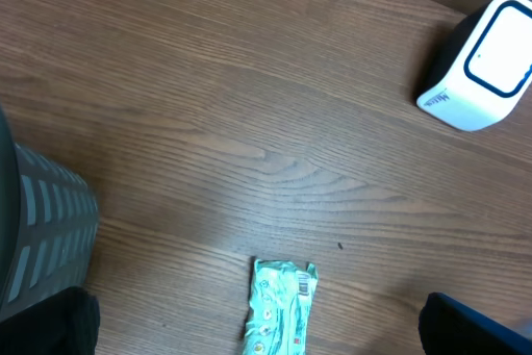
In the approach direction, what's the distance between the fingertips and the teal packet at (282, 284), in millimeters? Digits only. 216
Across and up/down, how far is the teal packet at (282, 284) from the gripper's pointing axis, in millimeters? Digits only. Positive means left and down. (-30, 186)
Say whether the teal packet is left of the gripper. No
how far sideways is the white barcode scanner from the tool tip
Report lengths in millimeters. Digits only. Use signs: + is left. -259
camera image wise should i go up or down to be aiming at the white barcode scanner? up
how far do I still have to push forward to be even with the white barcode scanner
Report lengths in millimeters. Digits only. 317
